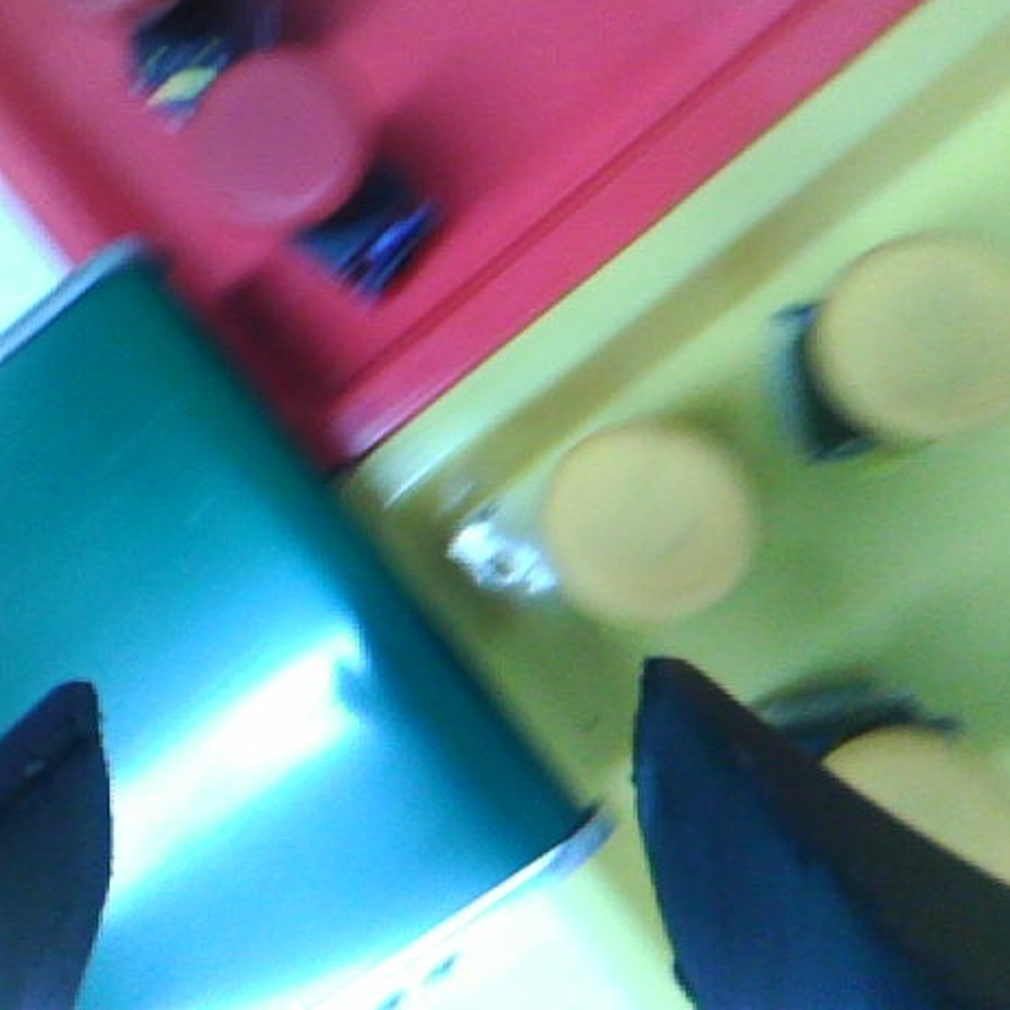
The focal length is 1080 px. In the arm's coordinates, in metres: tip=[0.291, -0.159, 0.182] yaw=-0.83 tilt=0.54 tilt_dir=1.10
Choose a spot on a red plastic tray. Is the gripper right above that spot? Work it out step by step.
Red plastic tray: at (553, 99)
Going straight down, the gripper lands at: (490, 686)
Gap right in the picture ~ 0.017 m
Gap up in the picture ~ 0.147 m
Picture right, in the arm's axes = (cos(yaw), sin(yaw)) = (cos(-0.83), sin(-0.83)) = (0.675, -0.738)
Picture up, in the arm's axes = (-sin(yaw), cos(yaw)) = (0.738, 0.675)
Move = gap right * picture right + gap up * picture up = 0.017 * (0.675, -0.738) + 0.147 * (0.738, 0.675) = (0.120, 0.087) m
Goal = tip + move = (0.291, -0.159) + (0.120, 0.087) = (0.411, -0.072) m
Length of the move = sqrt(0.120**2 + 0.087**2) = 0.148 m
Lined up (within 0.02 m)? 0.148 >= 0.02, so no
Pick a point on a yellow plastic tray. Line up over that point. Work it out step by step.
Yellow plastic tray: at (908, 570)
Going straight down, the gripper lands at: (490, 686)
Gap right in the picture ~ 0.094 m
Gap up in the picture ~ 0.023 m
Picture right, in the arm's axes = (cos(yaw), sin(yaw)) = (cos(-0.83), sin(-0.83)) = (0.675, -0.738)
Picture up, in the arm's axes = (-sin(yaw), cos(yaw)) = (0.738, 0.675)
Move = gap right * picture right + gap up * picture up = 0.094 * (0.675, -0.738) + 0.023 * (0.738, 0.675) = (0.080, -0.054) m
Goal = tip + move = (0.291, -0.159) + (0.080, -0.054) = (0.371, -0.213) m
Length of the move = sqrt(0.080**2 + (-0.054)**2) = 0.097 m
Already lined up (within 0.02 m)? 0.097 >= 0.02, so no
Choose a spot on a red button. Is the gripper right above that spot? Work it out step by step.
Red button: at (281, 145)
Going straight down, the gripper lands at: (490, 686)
Gap right in the picture ~ -0.035 m
Gap up in the picture ~ 0.108 m
Picture right, in the arm's axes = (cos(yaw), sin(yaw)) = (cos(-0.83), sin(-0.83)) = (0.675, -0.738)
Picture up, in the arm's axes = (-sin(yaw), cos(yaw)) = (0.738, 0.675)
Move = gap right * picture right + gap up * picture up = -0.035 * (0.675, -0.738) + 0.108 * (0.738, 0.675) = (0.056, 0.099) m
Goal = tip + move = (0.291, -0.159) + (0.056, 0.099) = (0.347, -0.060) m
Length of the move = sqrt(0.056**2 + 0.099**2) = 0.114 m
Lined up (within 0.02 m)? 0.114 >= 0.02, so no
